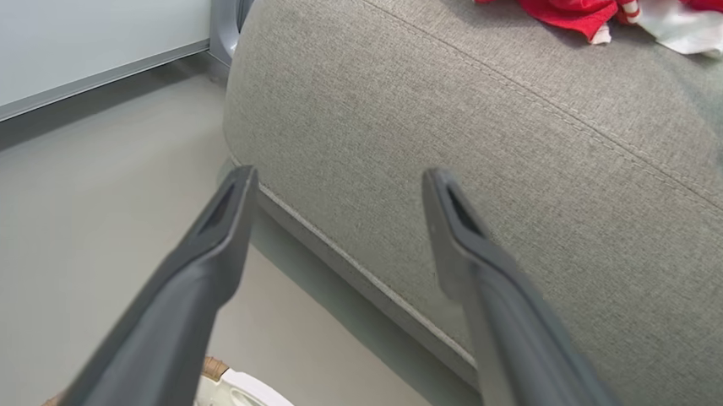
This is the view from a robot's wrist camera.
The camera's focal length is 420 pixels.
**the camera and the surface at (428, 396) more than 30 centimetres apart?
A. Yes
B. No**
A. Yes

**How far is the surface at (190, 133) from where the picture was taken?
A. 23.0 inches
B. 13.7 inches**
A. 23.0 inches

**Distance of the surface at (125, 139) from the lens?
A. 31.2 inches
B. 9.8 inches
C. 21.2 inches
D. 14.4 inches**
C. 21.2 inches

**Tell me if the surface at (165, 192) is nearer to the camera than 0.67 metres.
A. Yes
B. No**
A. Yes

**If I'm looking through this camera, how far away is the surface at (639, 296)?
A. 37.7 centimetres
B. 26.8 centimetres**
B. 26.8 centimetres

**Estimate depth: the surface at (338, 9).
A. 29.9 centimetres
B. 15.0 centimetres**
A. 29.9 centimetres

